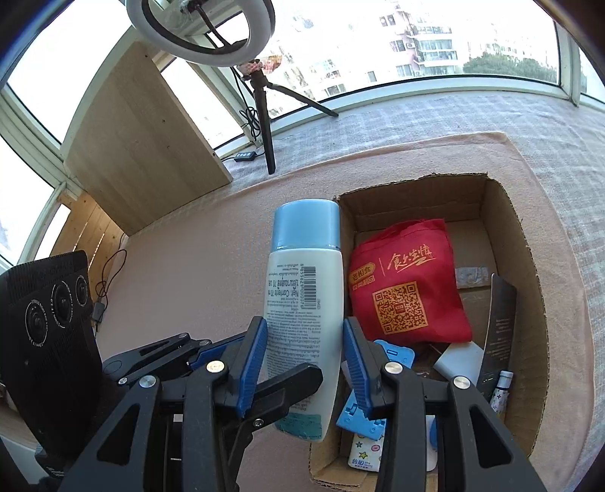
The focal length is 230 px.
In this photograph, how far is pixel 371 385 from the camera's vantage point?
0.071 metres

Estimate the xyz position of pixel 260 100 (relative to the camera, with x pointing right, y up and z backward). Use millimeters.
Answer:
(-76, 285, -333)

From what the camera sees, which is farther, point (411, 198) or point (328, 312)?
point (411, 198)

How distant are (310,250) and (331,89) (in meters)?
0.485

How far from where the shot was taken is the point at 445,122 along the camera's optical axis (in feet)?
0.962

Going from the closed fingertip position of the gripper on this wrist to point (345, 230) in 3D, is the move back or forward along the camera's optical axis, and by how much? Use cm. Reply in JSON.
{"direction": "forward", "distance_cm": 10.1}

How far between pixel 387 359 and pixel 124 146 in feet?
2.153

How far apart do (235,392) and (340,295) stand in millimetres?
73

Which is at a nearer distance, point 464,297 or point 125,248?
point 464,297

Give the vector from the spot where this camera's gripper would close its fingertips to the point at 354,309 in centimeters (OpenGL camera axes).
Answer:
(4.2, -0.3, -6.1)

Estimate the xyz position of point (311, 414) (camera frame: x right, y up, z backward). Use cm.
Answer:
(0.4, -8.2, -10.8)

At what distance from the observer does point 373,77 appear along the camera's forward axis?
1.225ft

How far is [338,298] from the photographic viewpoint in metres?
0.119

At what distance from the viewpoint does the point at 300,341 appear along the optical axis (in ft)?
0.369

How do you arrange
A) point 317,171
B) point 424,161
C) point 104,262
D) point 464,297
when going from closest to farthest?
point 464,297 → point 424,161 → point 317,171 → point 104,262

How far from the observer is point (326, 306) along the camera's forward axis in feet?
0.378

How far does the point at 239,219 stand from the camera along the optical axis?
390 millimetres

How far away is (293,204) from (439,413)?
0.124 metres

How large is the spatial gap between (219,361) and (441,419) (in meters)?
0.088

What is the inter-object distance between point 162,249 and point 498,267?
62.3cm

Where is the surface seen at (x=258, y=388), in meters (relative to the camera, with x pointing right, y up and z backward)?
(-0.020, -0.054, -0.089)

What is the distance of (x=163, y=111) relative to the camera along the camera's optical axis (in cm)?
33.3

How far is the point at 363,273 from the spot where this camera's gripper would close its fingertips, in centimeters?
9.1

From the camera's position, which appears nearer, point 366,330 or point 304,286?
point 304,286

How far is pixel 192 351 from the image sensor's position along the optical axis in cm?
12.7

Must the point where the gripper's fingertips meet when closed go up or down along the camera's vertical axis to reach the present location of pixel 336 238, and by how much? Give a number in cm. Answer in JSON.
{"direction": "up", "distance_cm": 4.9}

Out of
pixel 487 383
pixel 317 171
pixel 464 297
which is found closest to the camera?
pixel 487 383
